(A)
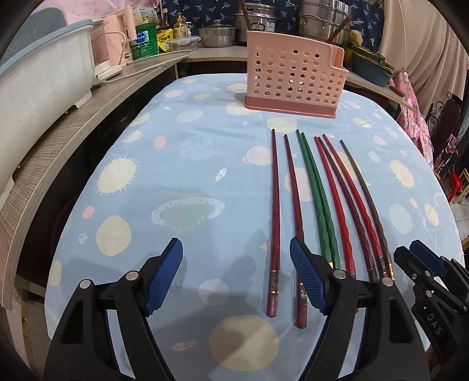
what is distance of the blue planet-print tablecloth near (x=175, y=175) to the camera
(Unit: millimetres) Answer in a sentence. It's roughly 206 mm from the lens.
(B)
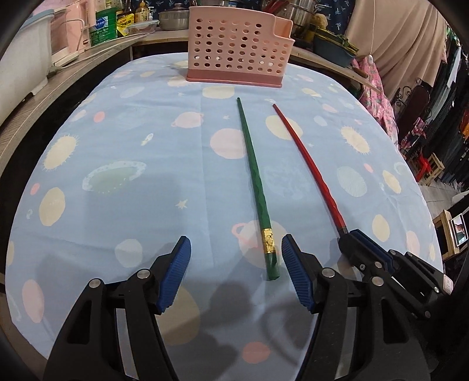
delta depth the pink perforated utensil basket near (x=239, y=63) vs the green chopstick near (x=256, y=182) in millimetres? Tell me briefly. Estimated 94 mm.
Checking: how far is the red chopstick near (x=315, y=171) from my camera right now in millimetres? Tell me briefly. 186 mm.
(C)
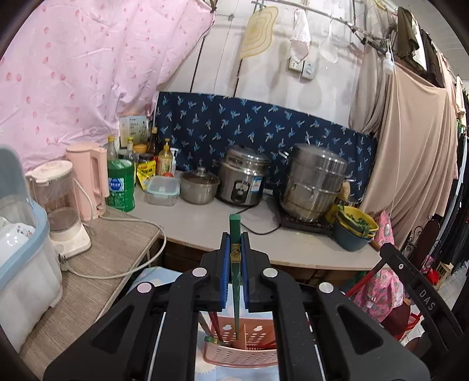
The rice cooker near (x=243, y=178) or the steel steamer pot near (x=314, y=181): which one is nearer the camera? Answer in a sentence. The closer one is the steel steamer pot.
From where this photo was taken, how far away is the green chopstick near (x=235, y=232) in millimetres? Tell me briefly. Approximately 114 mm.
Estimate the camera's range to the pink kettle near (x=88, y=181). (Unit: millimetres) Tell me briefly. 421 mm or so.
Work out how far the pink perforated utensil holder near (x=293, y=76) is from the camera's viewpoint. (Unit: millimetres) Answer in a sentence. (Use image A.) I'd say 248 mm.
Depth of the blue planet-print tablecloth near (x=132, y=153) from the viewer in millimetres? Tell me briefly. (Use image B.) Estimated at 169 mm.
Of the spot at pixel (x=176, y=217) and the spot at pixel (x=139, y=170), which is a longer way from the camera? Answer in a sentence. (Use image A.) The farther one is the spot at pixel (x=139, y=170).
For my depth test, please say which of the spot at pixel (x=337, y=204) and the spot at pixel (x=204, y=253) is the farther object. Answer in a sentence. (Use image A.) It would be the spot at pixel (x=337, y=204).
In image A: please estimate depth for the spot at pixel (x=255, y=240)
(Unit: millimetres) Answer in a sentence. It's about 159 mm away.
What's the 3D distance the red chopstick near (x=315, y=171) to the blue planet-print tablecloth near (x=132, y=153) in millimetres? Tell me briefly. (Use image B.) Straight line: 202 mm.
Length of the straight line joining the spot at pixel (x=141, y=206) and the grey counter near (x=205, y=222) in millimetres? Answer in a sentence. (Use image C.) I get 288 mm.
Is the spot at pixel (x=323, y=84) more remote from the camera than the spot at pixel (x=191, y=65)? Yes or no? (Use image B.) yes
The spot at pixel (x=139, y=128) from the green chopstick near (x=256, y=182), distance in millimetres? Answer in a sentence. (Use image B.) I get 157 mm.
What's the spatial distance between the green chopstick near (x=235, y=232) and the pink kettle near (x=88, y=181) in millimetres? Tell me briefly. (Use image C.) About 553 mm.
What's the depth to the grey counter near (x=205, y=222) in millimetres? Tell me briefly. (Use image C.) Around 700 mm.
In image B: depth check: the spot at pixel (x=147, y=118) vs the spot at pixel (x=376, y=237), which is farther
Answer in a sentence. The spot at pixel (x=147, y=118) lies farther out.
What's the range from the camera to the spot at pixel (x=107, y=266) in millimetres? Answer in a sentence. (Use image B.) The spot at pixel (x=107, y=266) sits about 105 mm away.
